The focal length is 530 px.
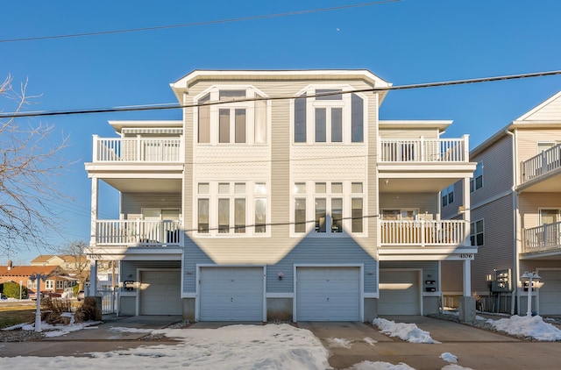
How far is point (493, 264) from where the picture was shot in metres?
23.9

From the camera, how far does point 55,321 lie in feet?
55.8

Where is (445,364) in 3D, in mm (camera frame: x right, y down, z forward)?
(3224, 3498, 10383)

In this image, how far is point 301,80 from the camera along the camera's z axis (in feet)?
63.1

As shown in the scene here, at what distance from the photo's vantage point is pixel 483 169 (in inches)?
1000

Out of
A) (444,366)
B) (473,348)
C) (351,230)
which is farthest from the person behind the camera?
(351,230)

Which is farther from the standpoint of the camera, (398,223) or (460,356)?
(398,223)

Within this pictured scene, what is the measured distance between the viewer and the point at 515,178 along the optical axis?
21.8 m

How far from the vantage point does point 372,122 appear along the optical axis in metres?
19.0

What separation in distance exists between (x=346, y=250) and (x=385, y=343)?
5.64m

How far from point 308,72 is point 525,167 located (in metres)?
9.80

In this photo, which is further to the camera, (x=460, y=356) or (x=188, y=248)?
(x=188, y=248)

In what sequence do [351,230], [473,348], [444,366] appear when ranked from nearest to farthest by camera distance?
[444,366] → [473,348] → [351,230]

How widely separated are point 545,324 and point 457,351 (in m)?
4.54

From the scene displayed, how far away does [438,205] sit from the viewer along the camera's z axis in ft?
70.7

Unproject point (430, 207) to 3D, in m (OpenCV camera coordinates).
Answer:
(6.14, 0.91, 21.72)

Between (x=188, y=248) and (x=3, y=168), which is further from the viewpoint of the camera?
(x=188, y=248)

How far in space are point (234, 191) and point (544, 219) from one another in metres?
12.9

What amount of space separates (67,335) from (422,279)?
13.1 m

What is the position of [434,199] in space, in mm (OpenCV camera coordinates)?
(6302, 592, 21797)

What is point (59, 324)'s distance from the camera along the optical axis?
1683cm

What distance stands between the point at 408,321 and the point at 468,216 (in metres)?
4.25

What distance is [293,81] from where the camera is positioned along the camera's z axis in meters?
19.2
